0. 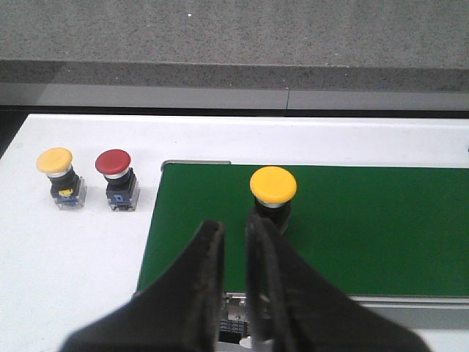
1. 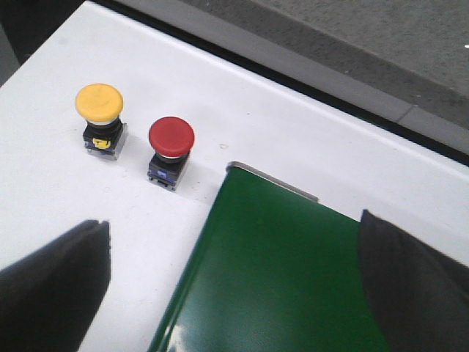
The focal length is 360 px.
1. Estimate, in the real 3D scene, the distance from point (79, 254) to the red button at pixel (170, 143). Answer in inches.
Straight-line distance, point (79, 254) to the red button at pixel (170, 143): 8.4in.
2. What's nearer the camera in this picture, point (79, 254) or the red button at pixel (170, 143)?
Depth-wise, of point (79, 254) and the red button at pixel (170, 143), the nearer is point (79, 254).
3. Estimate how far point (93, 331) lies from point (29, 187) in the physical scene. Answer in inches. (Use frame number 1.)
Taking depth into account, point (29, 187) and point (93, 331) are 5.5in apart.
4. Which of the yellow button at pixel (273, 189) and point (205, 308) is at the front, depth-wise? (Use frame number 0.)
Of point (205, 308) and the yellow button at pixel (273, 189), the one nearer the lens is point (205, 308).
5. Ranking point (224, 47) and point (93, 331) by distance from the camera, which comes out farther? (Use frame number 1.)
Seen from the camera, of point (224, 47) and point (93, 331) the further one is point (224, 47).
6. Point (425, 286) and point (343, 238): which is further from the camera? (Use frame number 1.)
Of point (425, 286) and point (343, 238), the camera is farther from point (343, 238).
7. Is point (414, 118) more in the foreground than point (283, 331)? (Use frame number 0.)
no
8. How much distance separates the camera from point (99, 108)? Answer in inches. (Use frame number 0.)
Relative to the camera, point (99, 108) sits at a depth of 22.7in.
